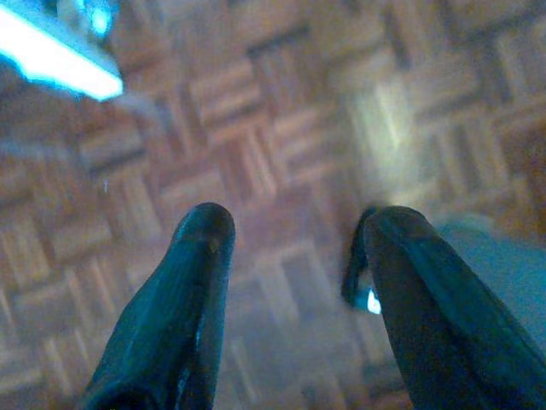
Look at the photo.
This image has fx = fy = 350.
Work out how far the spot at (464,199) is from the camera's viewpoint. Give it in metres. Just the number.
0.630
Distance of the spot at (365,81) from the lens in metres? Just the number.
0.625
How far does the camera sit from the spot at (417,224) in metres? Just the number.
0.086
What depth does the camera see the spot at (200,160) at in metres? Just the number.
0.656
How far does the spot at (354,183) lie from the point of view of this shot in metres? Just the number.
0.639
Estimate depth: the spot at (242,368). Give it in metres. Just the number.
0.693
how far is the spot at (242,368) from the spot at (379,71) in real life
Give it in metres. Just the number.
0.623
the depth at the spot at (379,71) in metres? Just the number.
0.623
